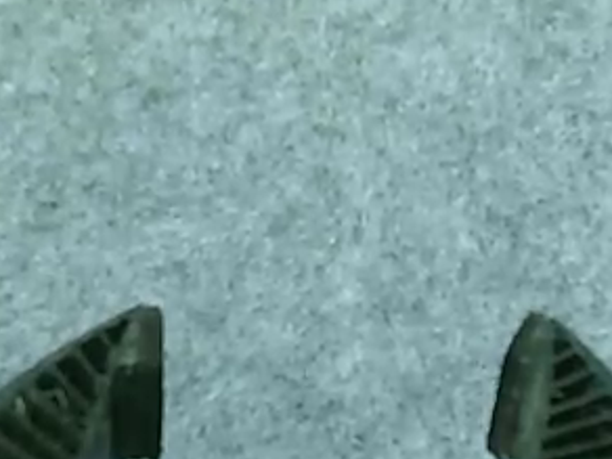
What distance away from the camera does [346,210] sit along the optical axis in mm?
155

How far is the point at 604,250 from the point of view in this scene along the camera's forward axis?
0.164 metres

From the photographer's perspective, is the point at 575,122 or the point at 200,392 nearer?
the point at 200,392

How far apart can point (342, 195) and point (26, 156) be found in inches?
2.01

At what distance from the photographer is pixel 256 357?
147 mm

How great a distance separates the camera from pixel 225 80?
154 millimetres

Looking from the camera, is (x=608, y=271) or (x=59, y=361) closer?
(x=59, y=361)

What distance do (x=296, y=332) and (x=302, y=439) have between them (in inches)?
0.63

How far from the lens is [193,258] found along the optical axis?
0.147 metres

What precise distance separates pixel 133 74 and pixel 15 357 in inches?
1.88

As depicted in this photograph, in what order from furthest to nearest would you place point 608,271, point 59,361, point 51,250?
point 608,271 > point 51,250 > point 59,361

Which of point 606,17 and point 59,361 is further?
point 606,17

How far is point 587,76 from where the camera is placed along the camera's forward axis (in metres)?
0.170

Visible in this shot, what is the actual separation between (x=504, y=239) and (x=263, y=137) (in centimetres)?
4.4

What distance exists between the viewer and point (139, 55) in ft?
0.495

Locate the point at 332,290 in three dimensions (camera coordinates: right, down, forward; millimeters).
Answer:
(4, 10, 152)

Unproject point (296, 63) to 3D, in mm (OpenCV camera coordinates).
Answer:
(-2, -28, 157)

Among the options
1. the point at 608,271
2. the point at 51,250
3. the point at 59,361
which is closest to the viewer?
the point at 59,361

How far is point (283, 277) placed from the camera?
15.0cm

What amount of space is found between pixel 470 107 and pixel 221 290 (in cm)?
5.4

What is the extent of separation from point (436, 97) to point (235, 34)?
0.118 ft

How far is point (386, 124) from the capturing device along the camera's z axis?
159 millimetres

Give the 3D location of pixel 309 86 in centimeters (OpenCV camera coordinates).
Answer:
(0.1, -2.4, 15.7)
